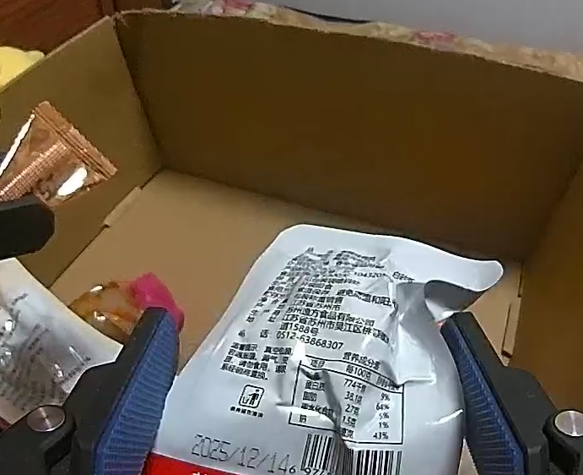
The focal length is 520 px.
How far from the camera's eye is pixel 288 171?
0.329m

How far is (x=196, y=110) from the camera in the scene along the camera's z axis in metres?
0.330

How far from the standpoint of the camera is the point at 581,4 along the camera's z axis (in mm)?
1538

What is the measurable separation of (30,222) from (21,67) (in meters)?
0.644

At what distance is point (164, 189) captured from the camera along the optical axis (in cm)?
36.6

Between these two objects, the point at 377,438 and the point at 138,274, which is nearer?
the point at 377,438

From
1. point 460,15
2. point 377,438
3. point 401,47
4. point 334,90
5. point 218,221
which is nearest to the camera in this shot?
point 377,438

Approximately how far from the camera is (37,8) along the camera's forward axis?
3.103 feet

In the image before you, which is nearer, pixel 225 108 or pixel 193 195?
pixel 225 108

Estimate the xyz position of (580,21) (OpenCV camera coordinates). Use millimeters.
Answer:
(1071, -773, 1581)

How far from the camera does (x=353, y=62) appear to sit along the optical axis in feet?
0.851

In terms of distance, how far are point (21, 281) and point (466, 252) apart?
0.255 metres

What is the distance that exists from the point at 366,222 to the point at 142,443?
25.2 cm

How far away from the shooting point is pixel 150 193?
36.3cm

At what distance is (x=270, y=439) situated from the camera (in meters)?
0.103

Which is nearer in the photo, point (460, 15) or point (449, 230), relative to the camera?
point (449, 230)

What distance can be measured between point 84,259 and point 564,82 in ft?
0.984

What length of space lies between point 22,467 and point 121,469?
19 mm

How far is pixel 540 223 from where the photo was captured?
0.270 metres

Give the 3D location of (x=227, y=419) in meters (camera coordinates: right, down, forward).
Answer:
(-0.014, 0.039, 0.105)

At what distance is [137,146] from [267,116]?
0.106m

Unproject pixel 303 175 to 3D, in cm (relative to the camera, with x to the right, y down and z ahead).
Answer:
(0.7, -3.9, 32.6)

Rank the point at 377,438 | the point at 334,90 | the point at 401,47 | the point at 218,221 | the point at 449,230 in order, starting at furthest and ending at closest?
the point at 218,221
the point at 449,230
the point at 334,90
the point at 401,47
the point at 377,438
